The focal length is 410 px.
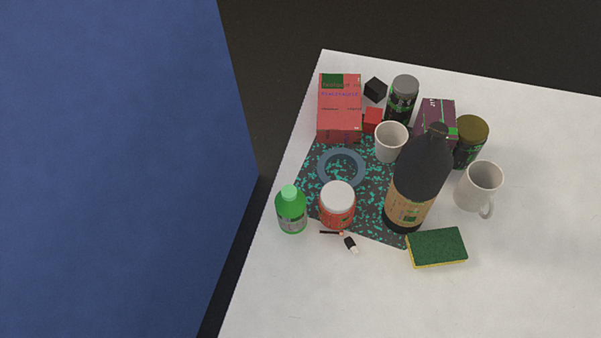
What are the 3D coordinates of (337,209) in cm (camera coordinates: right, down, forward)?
(7.1, 7.8, 79.0)

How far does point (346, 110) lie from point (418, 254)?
14.32 inches

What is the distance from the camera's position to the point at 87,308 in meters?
0.866

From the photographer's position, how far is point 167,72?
38.02 inches

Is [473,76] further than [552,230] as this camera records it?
Yes

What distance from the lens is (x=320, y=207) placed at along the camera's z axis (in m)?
0.815

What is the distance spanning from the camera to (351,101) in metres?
0.975

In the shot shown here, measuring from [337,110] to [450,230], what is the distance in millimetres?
365

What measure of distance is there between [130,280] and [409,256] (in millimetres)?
674

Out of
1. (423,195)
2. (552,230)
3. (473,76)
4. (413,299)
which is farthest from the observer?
(473,76)

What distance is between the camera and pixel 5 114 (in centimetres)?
57.8

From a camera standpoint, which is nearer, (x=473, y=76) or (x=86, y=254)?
(x=86, y=254)

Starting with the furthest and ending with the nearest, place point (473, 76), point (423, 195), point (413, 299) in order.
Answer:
point (473, 76) > point (413, 299) > point (423, 195)

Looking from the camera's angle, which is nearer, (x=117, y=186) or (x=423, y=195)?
(x=423, y=195)

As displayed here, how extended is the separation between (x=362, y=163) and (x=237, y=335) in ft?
1.458

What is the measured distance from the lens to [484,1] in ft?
8.275

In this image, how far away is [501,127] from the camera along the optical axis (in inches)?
38.99

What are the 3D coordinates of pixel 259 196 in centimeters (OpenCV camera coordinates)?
(-19.0, 12.8, 188.4)

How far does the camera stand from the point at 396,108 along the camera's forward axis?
0.934 meters

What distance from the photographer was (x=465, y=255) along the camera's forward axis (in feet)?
2.638

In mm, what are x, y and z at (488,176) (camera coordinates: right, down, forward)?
(394, 15, 857)

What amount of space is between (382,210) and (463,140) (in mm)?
220

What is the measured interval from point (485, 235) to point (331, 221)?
32.5 cm
